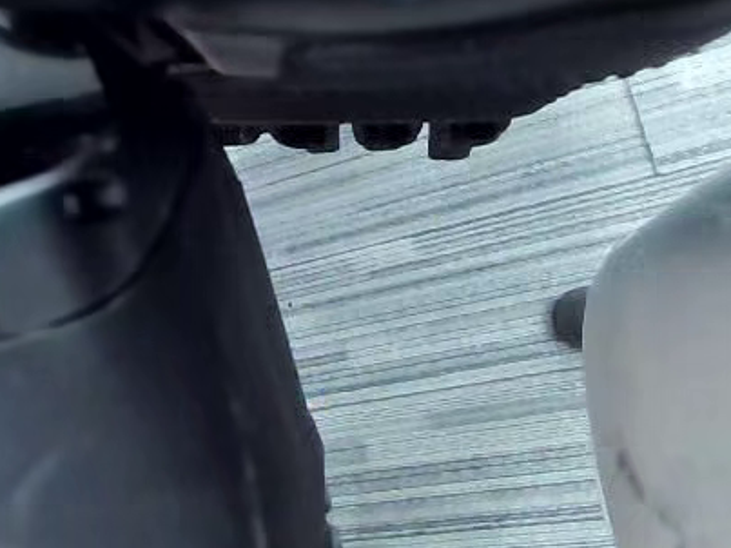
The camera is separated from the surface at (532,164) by 60.3cm.
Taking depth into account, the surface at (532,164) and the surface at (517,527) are 36.5cm apart.
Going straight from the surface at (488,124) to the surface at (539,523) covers 54.1cm.
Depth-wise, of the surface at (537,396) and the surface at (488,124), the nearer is the surface at (488,124).
